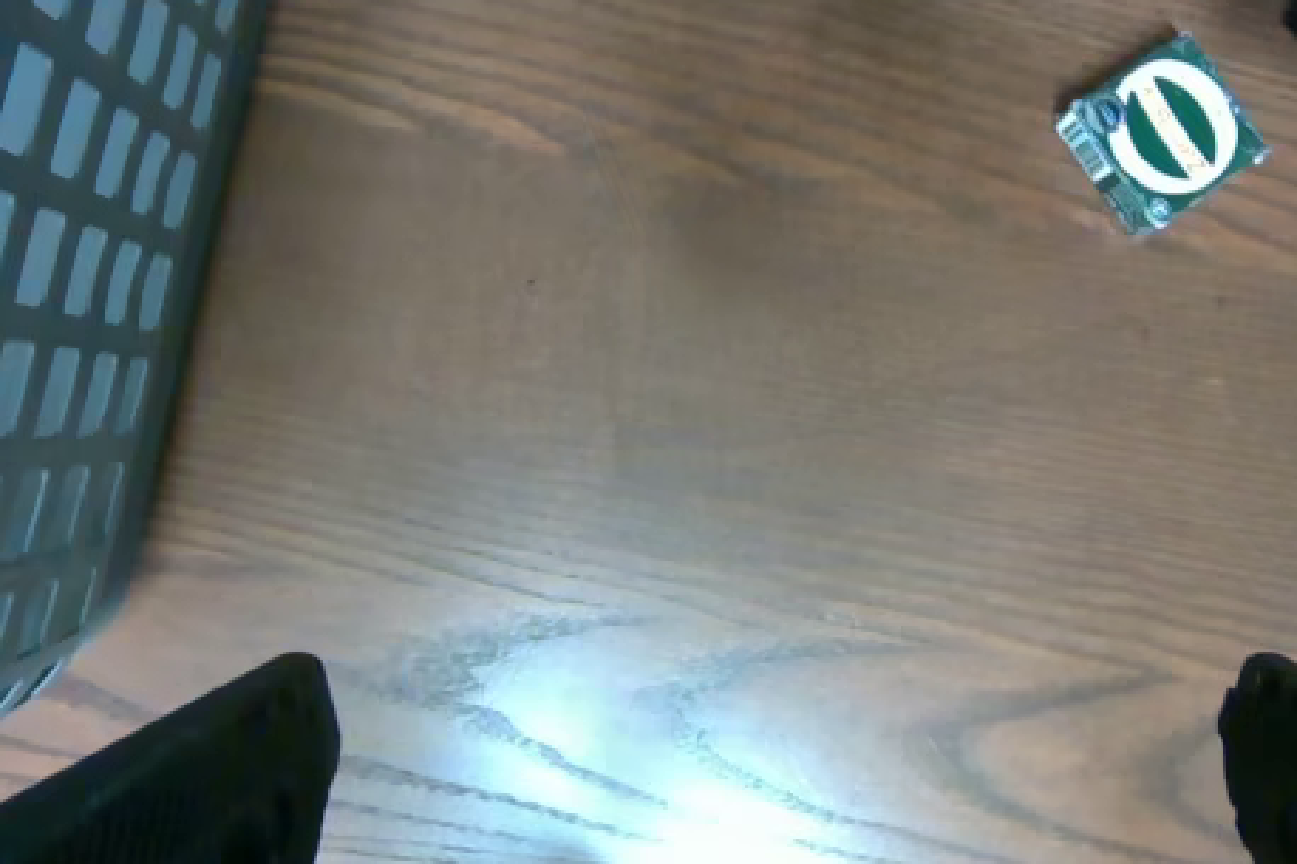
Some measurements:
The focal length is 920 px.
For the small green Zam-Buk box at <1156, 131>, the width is 6.9 cm.
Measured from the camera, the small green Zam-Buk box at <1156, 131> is 38.9 cm away.
